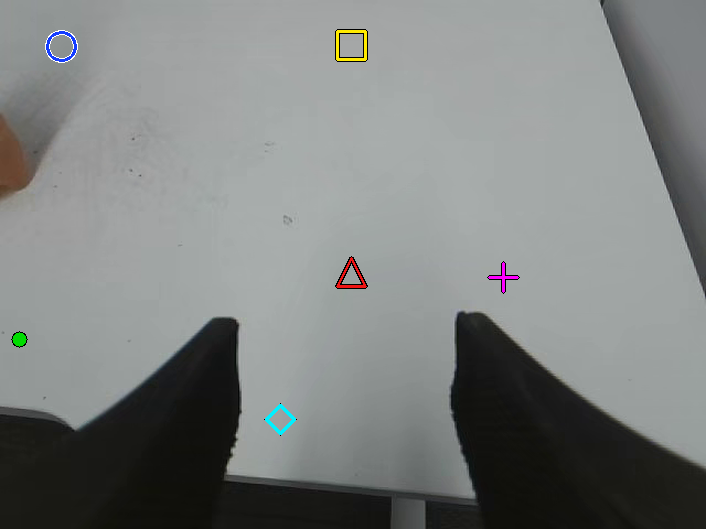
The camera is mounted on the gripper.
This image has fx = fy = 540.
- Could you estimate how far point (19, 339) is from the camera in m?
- ~0.34 m
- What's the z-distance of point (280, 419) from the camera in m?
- ~0.32 m
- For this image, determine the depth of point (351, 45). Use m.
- ~0.54 m
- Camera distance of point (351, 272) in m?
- ~0.39 m
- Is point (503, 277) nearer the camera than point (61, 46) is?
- yep
